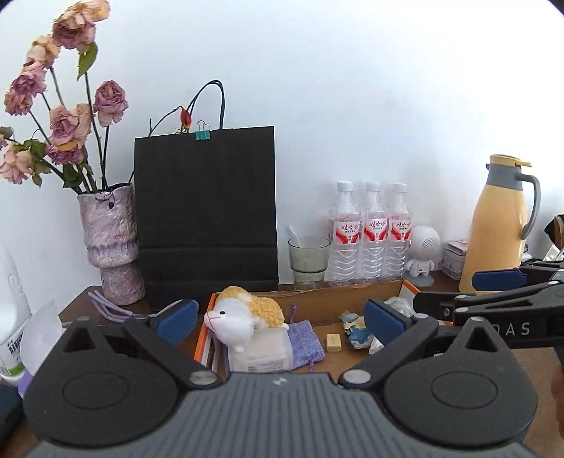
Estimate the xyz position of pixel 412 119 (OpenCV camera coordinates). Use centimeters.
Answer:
(29.4, -26.0, 49.4)

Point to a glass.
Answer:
[308, 259]

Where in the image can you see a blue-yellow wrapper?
(356, 326)

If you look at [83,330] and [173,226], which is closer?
[83,330]

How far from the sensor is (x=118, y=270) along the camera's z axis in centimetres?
43.6

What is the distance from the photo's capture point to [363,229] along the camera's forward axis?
506 millimetres

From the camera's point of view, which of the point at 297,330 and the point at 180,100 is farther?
the point at 180,100

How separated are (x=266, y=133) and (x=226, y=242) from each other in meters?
0.187

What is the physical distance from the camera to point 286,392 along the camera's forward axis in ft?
0.176

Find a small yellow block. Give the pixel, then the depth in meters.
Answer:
[333, 342], 0.352 meters

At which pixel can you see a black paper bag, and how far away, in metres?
(204,218), 0.416 metres

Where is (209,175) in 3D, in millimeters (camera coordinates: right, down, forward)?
(-114, -96, 400)

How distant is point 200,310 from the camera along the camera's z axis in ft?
1.471

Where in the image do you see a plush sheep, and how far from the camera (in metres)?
(247, 314), 0.305 metres

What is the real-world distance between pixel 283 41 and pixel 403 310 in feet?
1.782

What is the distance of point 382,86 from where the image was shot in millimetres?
469

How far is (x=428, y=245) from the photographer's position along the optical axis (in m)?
0.504

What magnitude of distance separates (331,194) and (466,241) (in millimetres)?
395

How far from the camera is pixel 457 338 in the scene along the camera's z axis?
0.222 feet

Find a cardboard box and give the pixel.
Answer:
[353, 292]

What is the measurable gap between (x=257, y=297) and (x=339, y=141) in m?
0.342

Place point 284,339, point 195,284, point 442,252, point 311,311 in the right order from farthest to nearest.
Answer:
point 442,252, point 195,284, point 311,311, point 284,339

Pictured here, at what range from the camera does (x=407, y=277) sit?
21.66 inches
